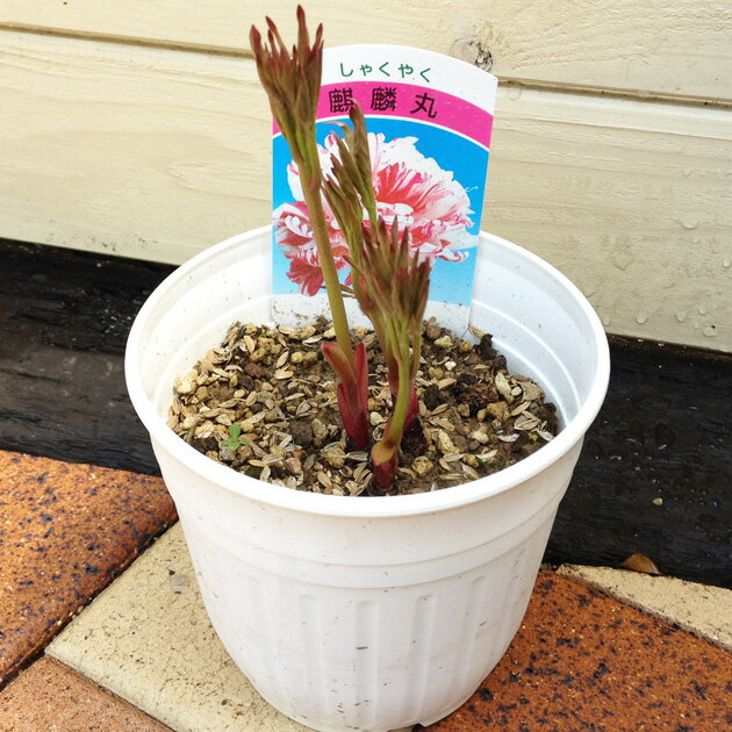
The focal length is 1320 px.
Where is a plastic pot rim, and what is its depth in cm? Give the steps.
Location: (365, 501)
Opposite edges: (138, 414), (588, 428)
Apparent size = √((588 - 138)² + (428 - 414)²) = 450 px
True size ≈ 13.3 cm
Distance = focal length × true size / apparent size = 1320 × 13.3 / 450 = 39.0 cm
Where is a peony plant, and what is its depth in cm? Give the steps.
Location: (354, 243)
Opposite edges: (299, 6), (393, 483)
Apparent size = √((393 - 299)² + (483 - 6)²) = 486 px
True size ≈ 15.1 cm
Distance = focal length × true size / apparent size = 1320 × 15.1 / 486 = 41.0 cm
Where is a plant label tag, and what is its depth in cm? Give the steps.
Location: (402, 160)
Opposite edges: (321, 291), (439, 54)
Apparent size = √((439 - 321)² + (291 - 54)²) = 265 px
True size ≈ 9.2 cm
Distance = focal length × true size / apparent size = 1320 × 9.2 / 265 = 45.8 cm
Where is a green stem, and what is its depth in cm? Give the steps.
Location: (323, 246)
Opposite edges: (307, 142), (353, 370)
Apparent size = √((353 - 307)² + (370 - 142)²) = 233 px
True size ≈ 7.4 cm
Distance = focal length × true size / apparent size = 1320 × 7.4 / 233 = 41.9 cm
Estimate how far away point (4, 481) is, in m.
0.586
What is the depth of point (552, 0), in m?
0.568
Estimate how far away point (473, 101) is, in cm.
44.4
